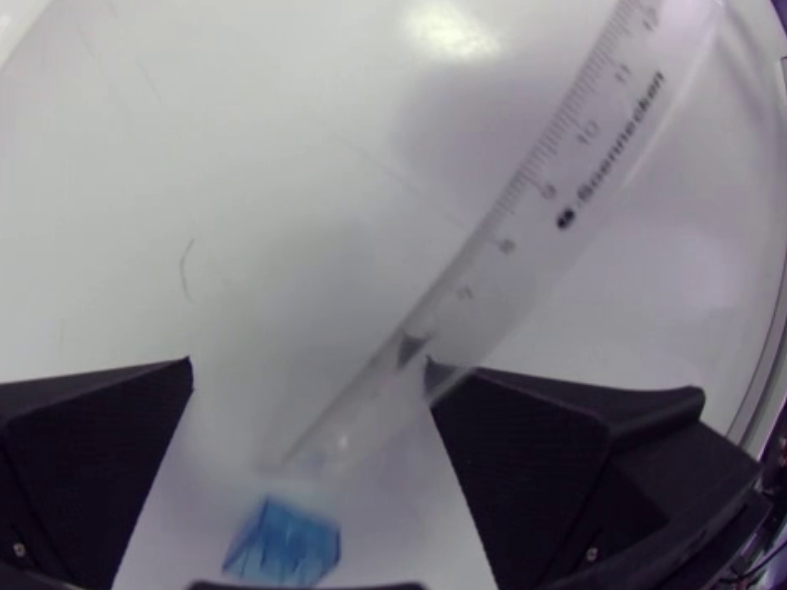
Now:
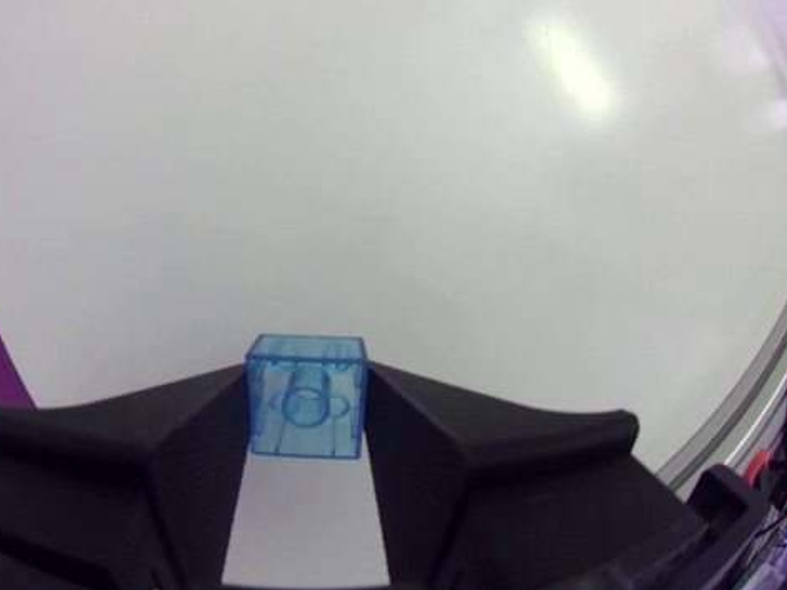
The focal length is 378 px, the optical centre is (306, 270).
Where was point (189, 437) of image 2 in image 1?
on the gripper
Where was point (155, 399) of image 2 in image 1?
on the gripper
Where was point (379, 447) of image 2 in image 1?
on the gripper
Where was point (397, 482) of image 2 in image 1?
on the gripper
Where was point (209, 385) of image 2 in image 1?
on the gripper
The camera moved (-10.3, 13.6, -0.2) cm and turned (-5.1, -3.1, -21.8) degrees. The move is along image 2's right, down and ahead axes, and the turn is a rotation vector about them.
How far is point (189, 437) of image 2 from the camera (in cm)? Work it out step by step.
Match in image 1: it moves with the camera, so can't triangulate
Estimated depth ≈ 5.5 cm
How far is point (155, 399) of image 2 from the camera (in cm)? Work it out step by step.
Match in image 1: it moves with the camera, so can't triangulate
Estimated depth ≈ 6.3 cm
